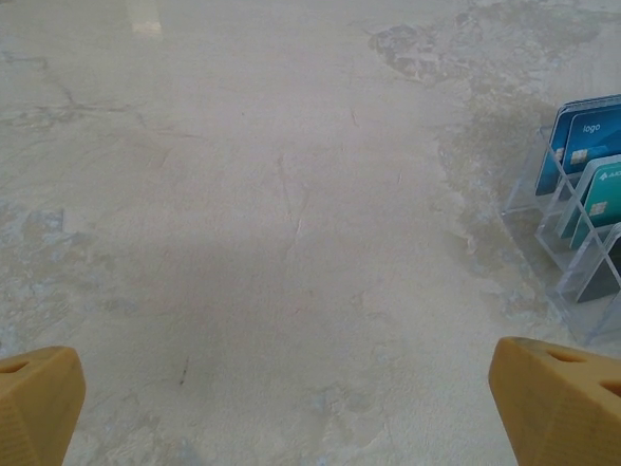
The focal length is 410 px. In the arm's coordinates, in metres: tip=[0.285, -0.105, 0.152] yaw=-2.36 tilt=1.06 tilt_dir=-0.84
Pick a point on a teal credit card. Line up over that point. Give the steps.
Teal credit card: at (603, 201)
Going straight down, the gripper lands at: (256, 430)
Offset right in the image ≈ 0.196 m
Offset up in the image ≈ 0.117 m
Image right, in the arm's axes = (cos(yaw), sin(yaw)) = (cos(-2.36), sin(-2.36)) = (-0.710, -0.704)
Image up, in the arm's axes = (-sin(yaw), cos(yaw)) = (0.704, -0.710)
Move = offset right × image right + offset up × image up = 0.196 × (-0.710, -0.704) + 0.117 × (0.704, -0.710) = (-0.057, -0.221) m
Target = tip + move = (0.285, -0.105) + (-0.057, -0.221) = (0.228, -0.326) m
Length of the move = √((-0.057)² + (-0.221)²) = 0.228 m
Lined up already (within 0.02 m)? 0.228 ≥ 0.02, so no
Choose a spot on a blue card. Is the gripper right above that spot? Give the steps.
Blue card: at (549, 175)
Going straight down, the gripper lands at: (256, 430)
Offset right in the image ≈ 0.171 m
Offset up in the image ≈ 0.135 m
Image right, in the arm's axes = (cos(yaw), sin(yaw)) = (cos(-2.36), sin(-2.36)) = (-0.710, -0.704)
Image up, in the arm's axes = (-sin(yaw), cos(yaw)) = (0.704, -0.710)
Move = offset right × image right + offset up × image up = 0.171 × (-0.710, -0.704) + 0.135 × (0.704, -0.710) = (-0.026, -0.216) m
Target = tip + move = (0.285, -0.105) + (-0.026, -0.216) = (0.259, -0.321) m
Length of the move = √((-0.026)² + (-0.216)²) = 0.218 m
Lined up (within 0.02 m)? 0.218 ≥ 0.02, so no
